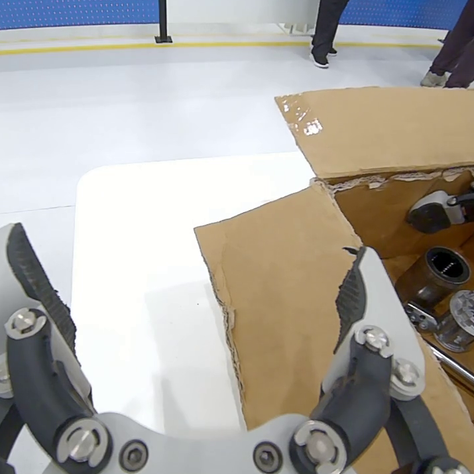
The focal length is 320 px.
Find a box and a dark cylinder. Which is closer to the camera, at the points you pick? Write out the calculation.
Box: at (273, 280), depth ~ 24.0 cm
Dark cylinder: at (441, 271), depth ~ 36.0 cm
Compare the depths: 24.0 < 36.0
Closer: box
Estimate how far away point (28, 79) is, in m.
2.139
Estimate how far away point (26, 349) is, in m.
0.073
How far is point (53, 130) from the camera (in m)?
1.776
